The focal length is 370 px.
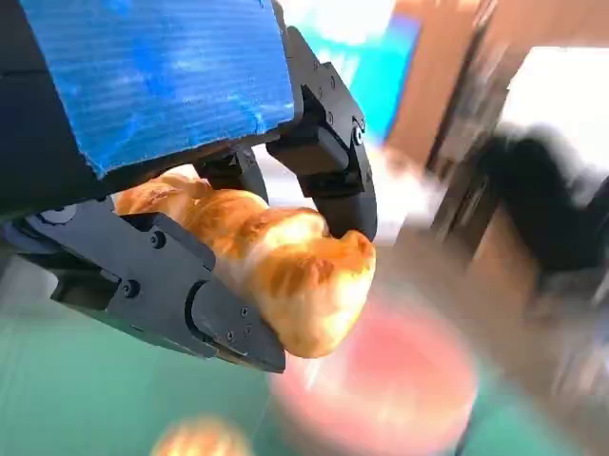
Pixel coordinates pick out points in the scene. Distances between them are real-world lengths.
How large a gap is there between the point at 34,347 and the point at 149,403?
13.8 centimetres

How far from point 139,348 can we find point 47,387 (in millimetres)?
92

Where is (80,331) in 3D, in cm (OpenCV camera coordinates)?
(-25.0, 11.3, 41.4)

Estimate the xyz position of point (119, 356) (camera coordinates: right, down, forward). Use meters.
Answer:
(-0.197, 0.135, 0.397)

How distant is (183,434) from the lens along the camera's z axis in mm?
334

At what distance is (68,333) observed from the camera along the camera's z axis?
406 mm

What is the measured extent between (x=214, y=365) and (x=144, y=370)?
0.074 metres

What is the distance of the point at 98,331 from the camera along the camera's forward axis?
421mm

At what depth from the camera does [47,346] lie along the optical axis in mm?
384

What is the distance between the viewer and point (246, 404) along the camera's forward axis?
384 mm

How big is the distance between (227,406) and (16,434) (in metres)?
0.173

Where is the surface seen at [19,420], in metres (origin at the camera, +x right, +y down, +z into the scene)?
(-0.237, 0.159, 0.309)

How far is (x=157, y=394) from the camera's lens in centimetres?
36.6

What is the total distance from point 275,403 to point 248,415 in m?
0.034

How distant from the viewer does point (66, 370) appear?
1.195 ft

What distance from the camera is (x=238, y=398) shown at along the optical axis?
38.7cm

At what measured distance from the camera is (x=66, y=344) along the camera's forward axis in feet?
1.289
